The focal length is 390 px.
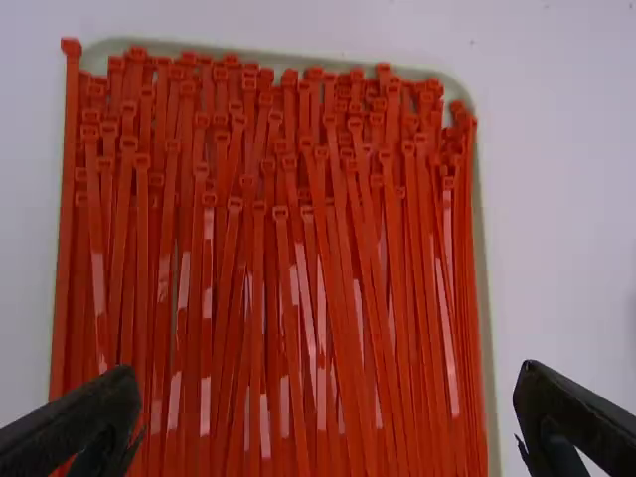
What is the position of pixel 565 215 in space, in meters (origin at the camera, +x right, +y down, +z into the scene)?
(0.185, -0.021, 0.298)

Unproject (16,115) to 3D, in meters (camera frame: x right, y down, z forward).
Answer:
(-0.176, -0.072, 0.218)

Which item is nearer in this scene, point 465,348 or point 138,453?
point 138,453

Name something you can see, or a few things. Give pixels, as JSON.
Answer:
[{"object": "ties", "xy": [269, 279]}]

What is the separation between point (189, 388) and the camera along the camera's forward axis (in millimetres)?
213

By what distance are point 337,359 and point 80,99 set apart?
0.210m

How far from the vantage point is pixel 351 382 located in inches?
9.16

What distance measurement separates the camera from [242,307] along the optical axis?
0.225 m

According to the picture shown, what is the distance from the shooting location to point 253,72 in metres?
0.243

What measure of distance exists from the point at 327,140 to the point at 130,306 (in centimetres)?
15.1

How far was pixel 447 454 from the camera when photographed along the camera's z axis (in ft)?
0.792

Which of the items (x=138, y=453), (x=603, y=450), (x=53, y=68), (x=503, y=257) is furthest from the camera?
(x=503, y=257)

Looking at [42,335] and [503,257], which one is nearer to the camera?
[42,335]

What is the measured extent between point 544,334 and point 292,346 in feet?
0.609

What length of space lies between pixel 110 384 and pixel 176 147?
0.174 m

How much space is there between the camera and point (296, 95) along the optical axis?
9.88 inches

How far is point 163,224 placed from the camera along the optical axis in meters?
0.218

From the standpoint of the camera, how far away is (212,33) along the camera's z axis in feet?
0.820
